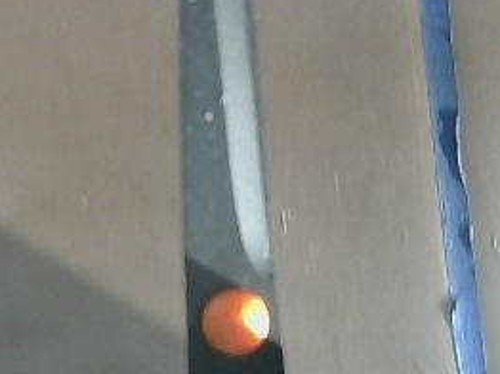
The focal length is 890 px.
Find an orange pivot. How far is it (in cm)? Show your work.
Position in the image: (237, 311)
Edge pixels: (236, 289), (236, 357)
Span in the image = 357 - 289 = 68 px
True span ≈ 1.1 cm
Depth = focal length × true span / span in the image = 890 × 1.1 / 68 = 14.4 cm
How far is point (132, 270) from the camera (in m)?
0.330
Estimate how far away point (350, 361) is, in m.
0.333
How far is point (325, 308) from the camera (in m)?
0.330
